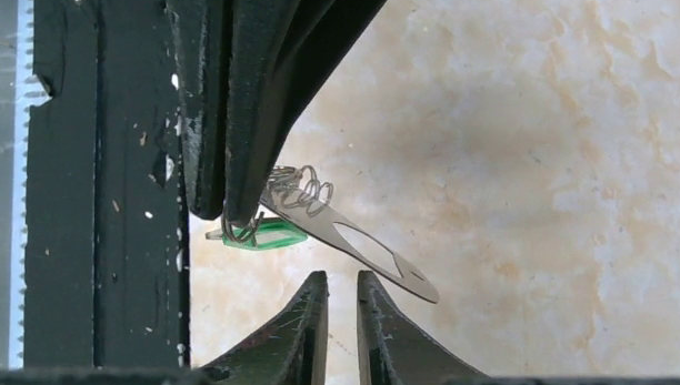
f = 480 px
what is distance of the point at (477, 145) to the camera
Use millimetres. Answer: 305 millimetres
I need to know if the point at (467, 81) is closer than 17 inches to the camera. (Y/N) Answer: Y
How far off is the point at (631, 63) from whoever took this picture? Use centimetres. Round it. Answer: 30 centimetres
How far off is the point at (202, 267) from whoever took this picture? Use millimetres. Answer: 325 millimetres
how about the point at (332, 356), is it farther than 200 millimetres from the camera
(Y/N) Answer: Y
